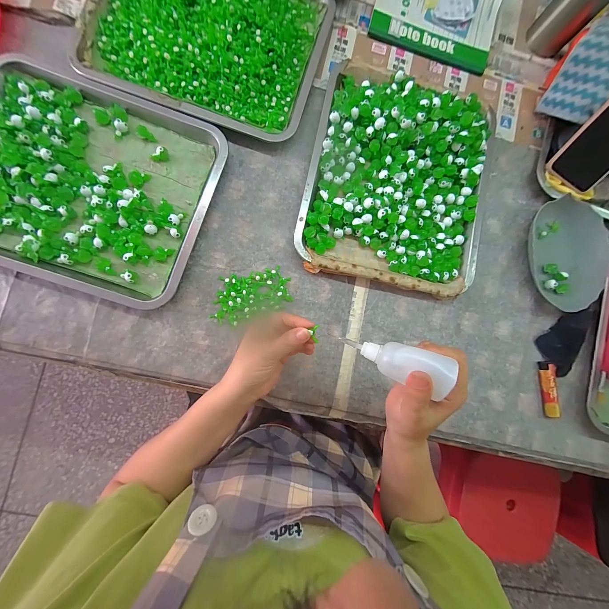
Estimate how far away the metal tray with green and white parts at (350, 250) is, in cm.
37.2
